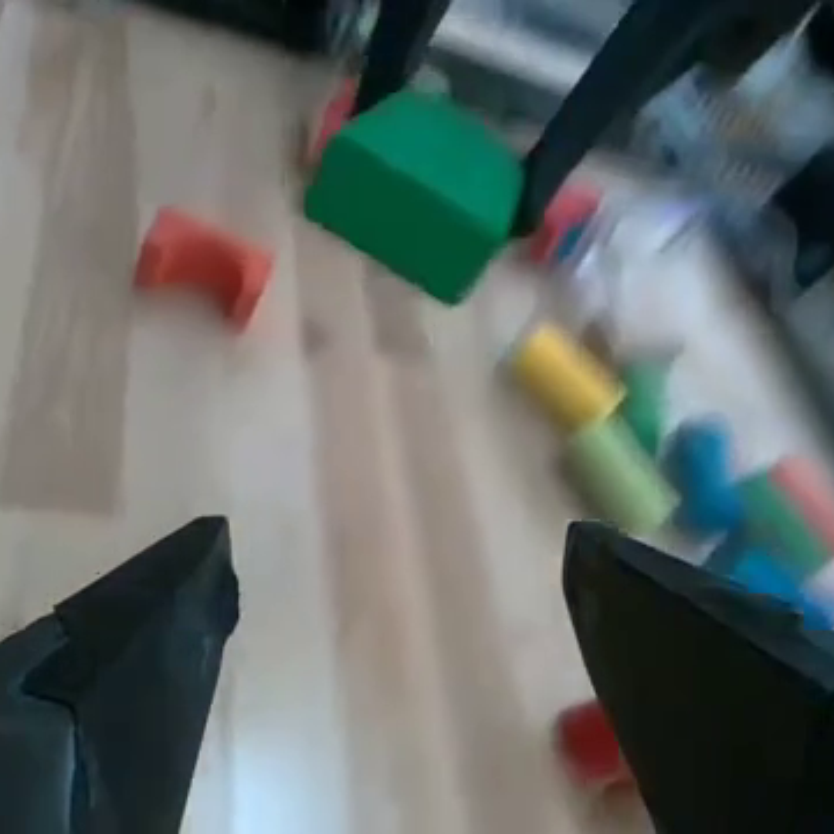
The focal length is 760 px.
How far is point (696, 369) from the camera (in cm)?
53.2
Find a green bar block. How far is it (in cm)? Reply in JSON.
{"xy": [777, 529], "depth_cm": 40.3}
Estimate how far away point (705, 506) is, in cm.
40.8
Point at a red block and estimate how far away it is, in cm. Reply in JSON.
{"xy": [195, 255], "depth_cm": 37.7}
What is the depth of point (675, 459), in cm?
43.6
